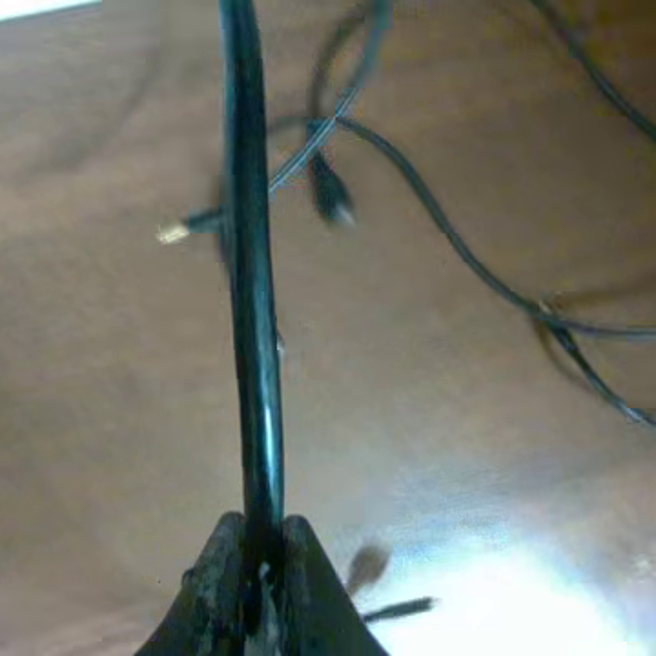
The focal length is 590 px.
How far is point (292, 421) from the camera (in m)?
0.383
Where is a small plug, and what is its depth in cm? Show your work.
Position in the image: (332, 194)
Edges: (312, 158), (345, 225)
Span in the image = sqrt((345 - 312)**2 + (225 - 158)**2) = 75 px
Physical span ~ 5.3 cm
Distance from the camera = focal length * physical span / span in the image = 590 * 5.3 / 75 = 41.7 cm
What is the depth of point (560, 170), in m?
0.440
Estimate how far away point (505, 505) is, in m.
0.394
